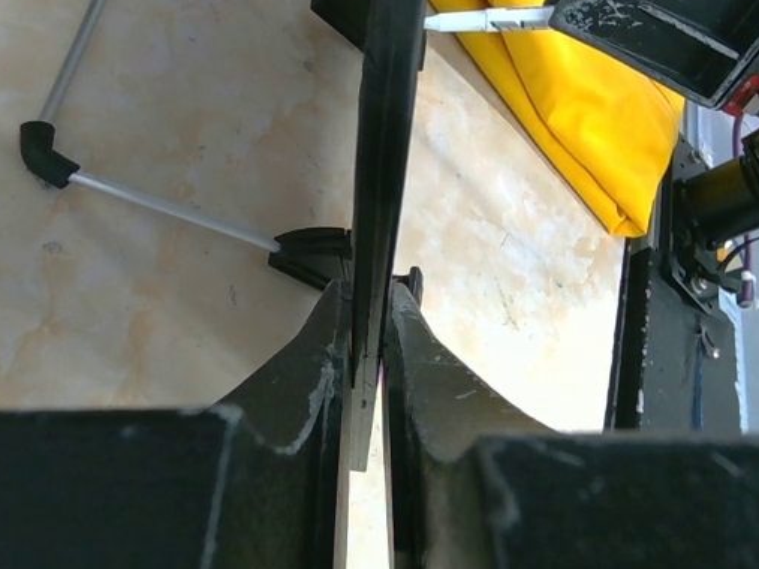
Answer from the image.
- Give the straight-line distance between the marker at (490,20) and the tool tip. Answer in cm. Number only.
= 18.1
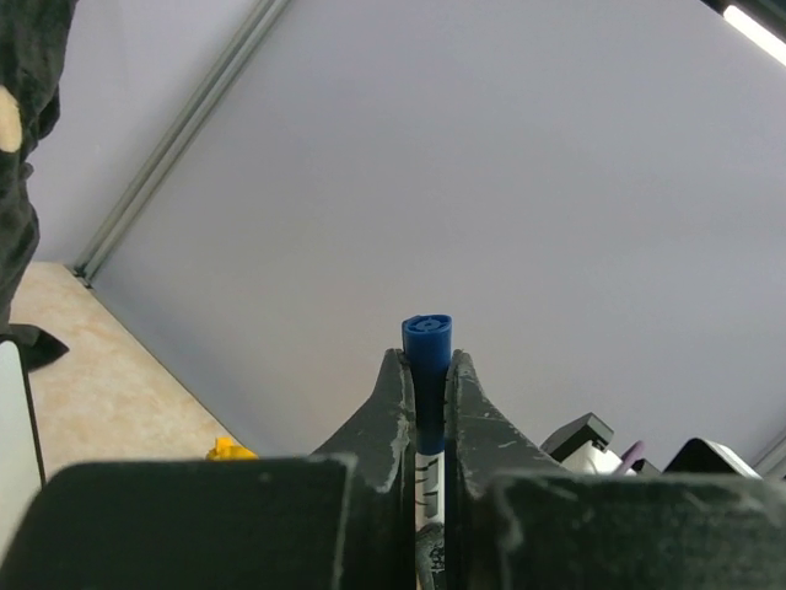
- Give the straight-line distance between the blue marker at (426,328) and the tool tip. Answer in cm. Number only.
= 2.2
